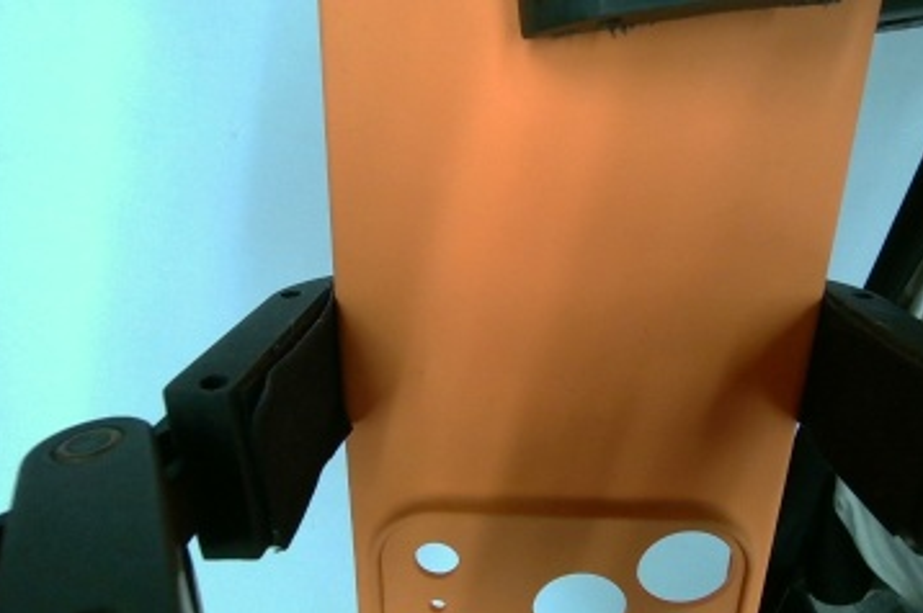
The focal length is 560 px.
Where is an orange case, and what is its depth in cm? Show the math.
Position in the image: (589, 179)
Edges: (341, 309), (813, 309)
Span in the image = 813 − 341 = 472 px
Actual span ≈ 6.9 cm
Distance = focal length × actual span ÷ span in the image = 560 × 6.9 ÷ 472 = 8.2 cm
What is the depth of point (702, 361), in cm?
8.3
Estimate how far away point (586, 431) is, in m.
0.09
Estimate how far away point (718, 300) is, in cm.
8.0
